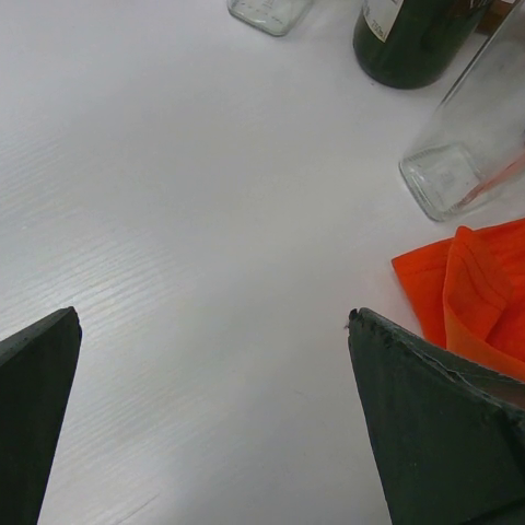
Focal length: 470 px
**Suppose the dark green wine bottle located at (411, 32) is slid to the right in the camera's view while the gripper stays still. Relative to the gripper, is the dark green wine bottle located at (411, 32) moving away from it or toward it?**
away from it

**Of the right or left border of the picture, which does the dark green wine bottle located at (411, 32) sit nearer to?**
right

